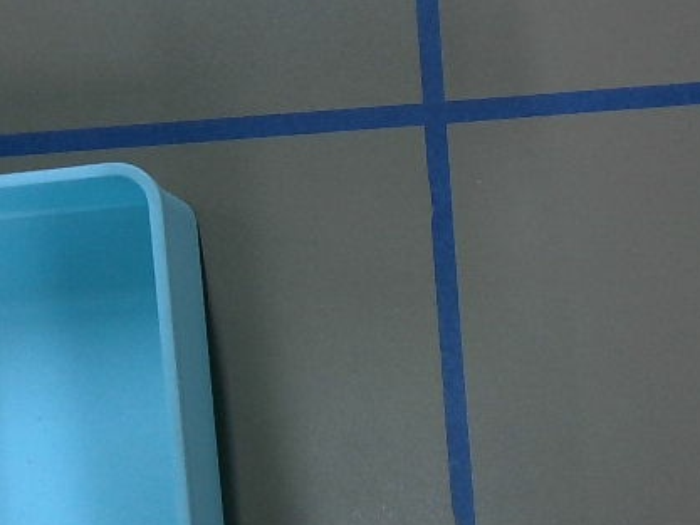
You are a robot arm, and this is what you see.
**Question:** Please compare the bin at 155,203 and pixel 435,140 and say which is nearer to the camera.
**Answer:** the bin at 155,203

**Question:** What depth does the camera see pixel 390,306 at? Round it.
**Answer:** ~36 centimeters

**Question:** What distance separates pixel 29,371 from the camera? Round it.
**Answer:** ~36 centimeters

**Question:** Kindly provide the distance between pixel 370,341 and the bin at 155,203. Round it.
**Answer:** ~14 centimeters

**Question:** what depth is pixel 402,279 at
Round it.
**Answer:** ~36 centimeters

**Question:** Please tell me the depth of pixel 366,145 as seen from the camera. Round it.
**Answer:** ~36 centimeters

